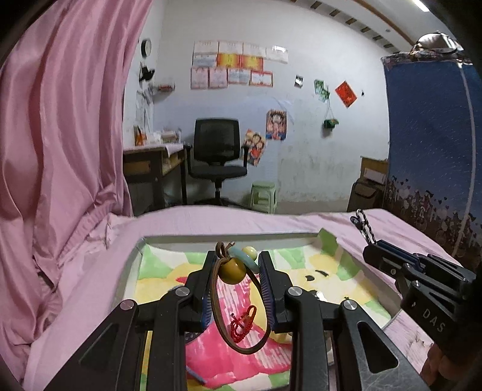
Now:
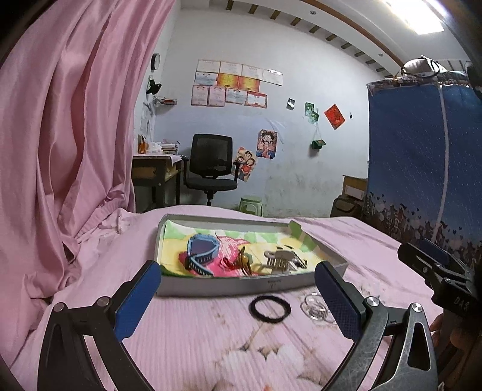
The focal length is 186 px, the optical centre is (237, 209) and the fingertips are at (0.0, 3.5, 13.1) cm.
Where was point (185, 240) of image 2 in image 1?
[170, 278]
